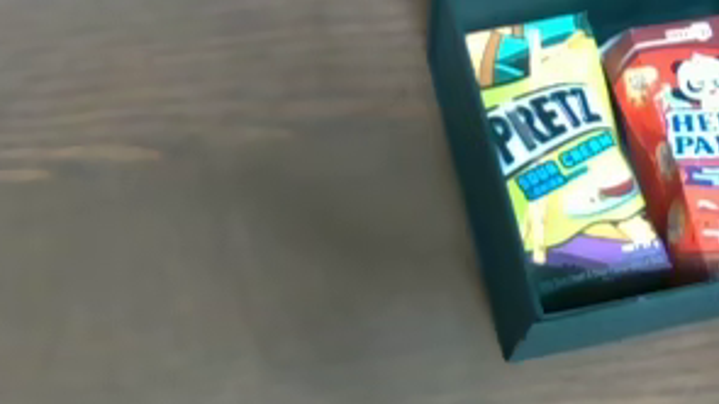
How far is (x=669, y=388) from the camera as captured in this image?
1.237ft

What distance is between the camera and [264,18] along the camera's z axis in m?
0.472

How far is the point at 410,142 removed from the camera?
43.6 cm

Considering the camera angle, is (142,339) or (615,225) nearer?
(615,225)

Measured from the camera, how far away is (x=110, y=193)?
434mm

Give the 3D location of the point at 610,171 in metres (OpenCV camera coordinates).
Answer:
(0.123, -0.015, 0.383)

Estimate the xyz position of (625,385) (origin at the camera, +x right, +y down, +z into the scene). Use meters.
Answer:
(0.131, 0.091, 0.379)

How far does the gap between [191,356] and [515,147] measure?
0.633 ft

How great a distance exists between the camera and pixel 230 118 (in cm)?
44.8

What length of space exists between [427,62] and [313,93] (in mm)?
67

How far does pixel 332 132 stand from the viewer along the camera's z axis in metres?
0.441

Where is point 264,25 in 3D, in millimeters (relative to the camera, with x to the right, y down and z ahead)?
(-54, -101, 470)

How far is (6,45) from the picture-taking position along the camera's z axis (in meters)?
0.474

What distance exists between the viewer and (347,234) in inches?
16.43

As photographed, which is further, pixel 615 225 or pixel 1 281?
pixel 1 281

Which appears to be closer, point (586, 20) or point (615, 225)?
point (615, 225)

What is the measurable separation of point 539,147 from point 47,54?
0.285 m

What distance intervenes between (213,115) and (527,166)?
176mm

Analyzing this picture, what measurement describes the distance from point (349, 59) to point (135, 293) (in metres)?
0.175

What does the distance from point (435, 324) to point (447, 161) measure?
0.091 meters

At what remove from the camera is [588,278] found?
0.369 meters
